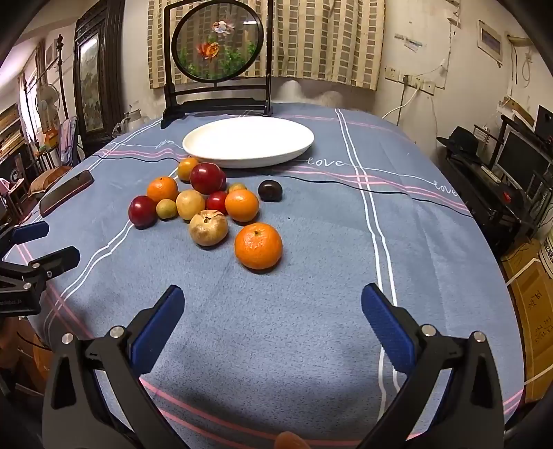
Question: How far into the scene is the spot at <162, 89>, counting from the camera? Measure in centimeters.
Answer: around 113.3 centimeters

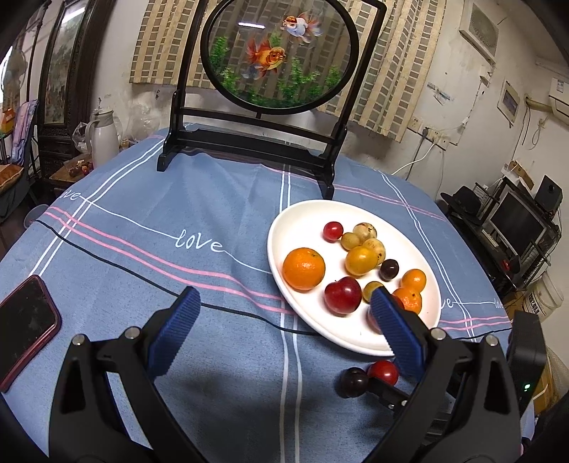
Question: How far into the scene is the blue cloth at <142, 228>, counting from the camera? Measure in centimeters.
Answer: around 23.4 centimeters

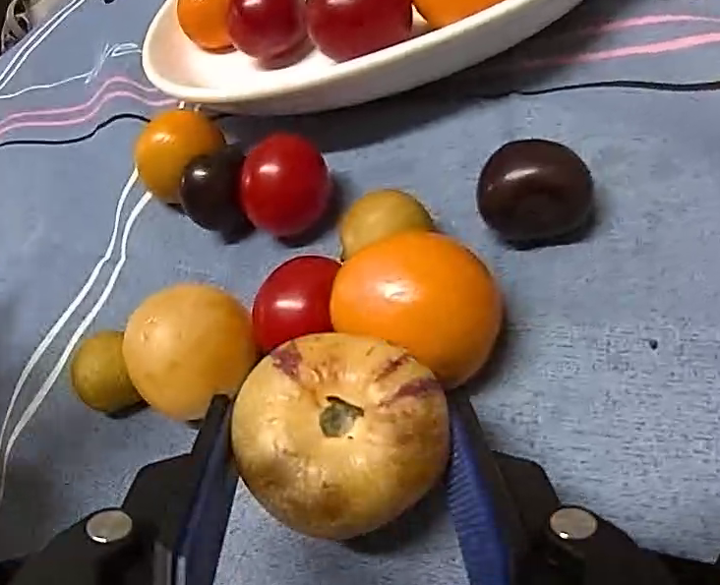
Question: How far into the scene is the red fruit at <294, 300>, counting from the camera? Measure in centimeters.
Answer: around 15.2 centimeters

